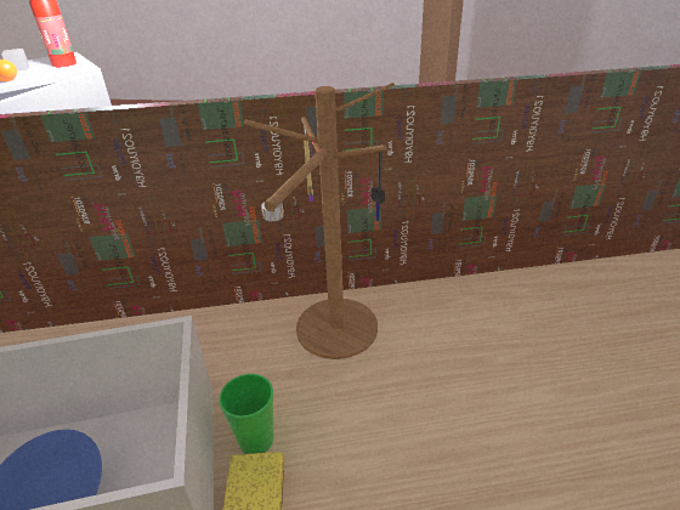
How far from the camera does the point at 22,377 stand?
71.0 cm

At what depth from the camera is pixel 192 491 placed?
0.554m

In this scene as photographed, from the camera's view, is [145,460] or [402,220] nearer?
[145,460]

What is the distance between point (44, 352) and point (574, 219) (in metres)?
1.120

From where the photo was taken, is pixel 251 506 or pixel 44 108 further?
pixel 44 108

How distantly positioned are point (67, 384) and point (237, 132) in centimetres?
51.2

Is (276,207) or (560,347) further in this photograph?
(560,347)

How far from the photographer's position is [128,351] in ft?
2.371

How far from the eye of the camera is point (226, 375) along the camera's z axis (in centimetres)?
84.8

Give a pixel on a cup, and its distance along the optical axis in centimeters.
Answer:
[245,402], 73.6 centimeters

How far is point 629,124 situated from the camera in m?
1.059

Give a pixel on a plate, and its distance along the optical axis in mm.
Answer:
(43, 475), 671 mm

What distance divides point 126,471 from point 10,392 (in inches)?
7.95

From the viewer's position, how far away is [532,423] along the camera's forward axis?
2.463ft

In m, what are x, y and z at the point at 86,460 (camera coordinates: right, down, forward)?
(-0.334, 0.271, 0.667)

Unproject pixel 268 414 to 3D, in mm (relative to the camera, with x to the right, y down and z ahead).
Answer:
(-97, 219, 685)

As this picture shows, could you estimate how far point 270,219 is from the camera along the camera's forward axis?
0.584 meters

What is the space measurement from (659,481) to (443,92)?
2.386 feet

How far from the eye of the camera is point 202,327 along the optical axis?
94.5cm
